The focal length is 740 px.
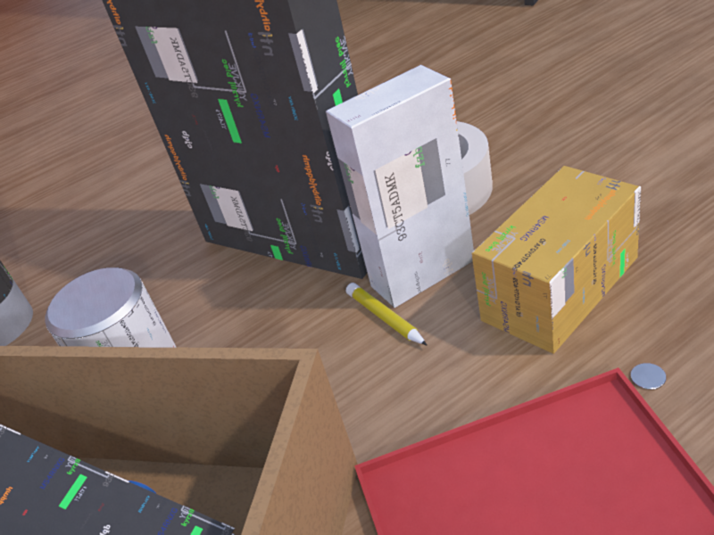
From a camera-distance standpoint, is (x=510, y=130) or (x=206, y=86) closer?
(x=206, y=86)

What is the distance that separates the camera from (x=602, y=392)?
521 millimetres

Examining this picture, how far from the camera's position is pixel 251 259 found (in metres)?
0.728

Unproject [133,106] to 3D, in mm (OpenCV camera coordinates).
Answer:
(-319, -230, 1059)

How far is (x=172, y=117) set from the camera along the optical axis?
2.154ft

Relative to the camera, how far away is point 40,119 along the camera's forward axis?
3.577ft

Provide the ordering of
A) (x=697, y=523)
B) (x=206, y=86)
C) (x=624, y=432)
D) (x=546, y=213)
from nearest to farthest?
(x=697, y=523)
(x=624, y=432)
(x=546, y=213)
(x=206, y=86)

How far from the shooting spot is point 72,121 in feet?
3.485

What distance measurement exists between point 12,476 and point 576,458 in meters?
0.351

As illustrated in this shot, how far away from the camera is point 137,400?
0.505m

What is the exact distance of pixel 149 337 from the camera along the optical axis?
0.554 metres

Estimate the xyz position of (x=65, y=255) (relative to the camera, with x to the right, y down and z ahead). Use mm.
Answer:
(-314, -13, 801)

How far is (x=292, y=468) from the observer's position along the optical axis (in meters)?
0.401

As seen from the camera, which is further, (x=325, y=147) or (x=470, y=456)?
(x=325, y=147)

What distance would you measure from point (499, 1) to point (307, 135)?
619mm

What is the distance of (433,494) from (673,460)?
0.504 feet

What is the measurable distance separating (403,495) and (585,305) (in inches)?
8.12
